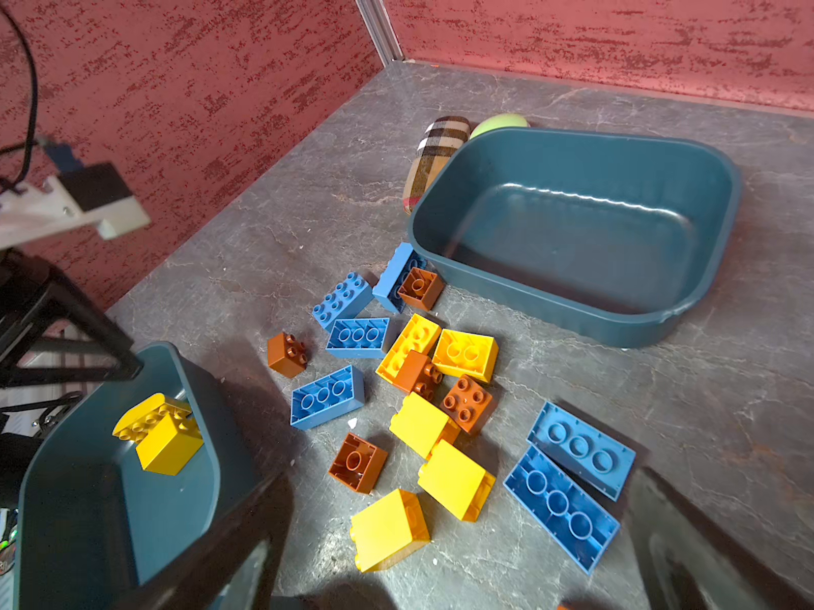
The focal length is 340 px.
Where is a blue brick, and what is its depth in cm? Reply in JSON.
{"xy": [330, 397], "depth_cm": 30.9}
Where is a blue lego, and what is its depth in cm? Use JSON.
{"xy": [568, 513], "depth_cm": 21.4}
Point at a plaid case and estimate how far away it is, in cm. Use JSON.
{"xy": [449, 132], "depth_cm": 43.7}
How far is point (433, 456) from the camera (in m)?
0.24
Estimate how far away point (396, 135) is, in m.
0.55
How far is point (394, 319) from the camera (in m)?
0.36
